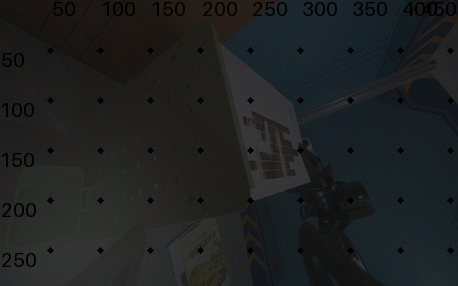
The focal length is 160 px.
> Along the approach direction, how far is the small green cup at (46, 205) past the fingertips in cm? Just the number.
12.9
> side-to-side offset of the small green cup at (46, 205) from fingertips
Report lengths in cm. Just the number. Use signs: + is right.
-29.4
